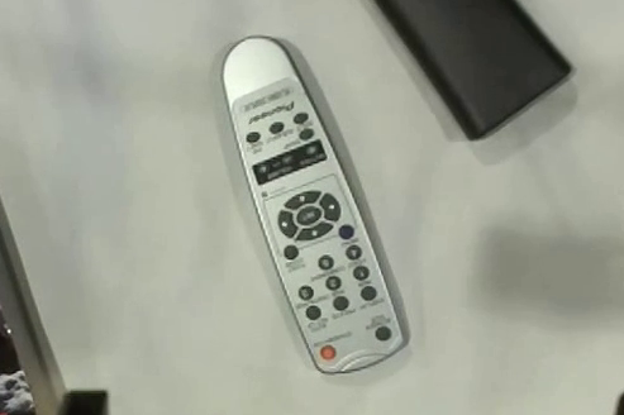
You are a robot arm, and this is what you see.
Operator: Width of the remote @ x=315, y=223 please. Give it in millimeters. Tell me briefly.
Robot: Around 46 mm, I'd say.
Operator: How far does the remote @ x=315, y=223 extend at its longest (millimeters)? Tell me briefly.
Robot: Roughly 170 mm at its longest.
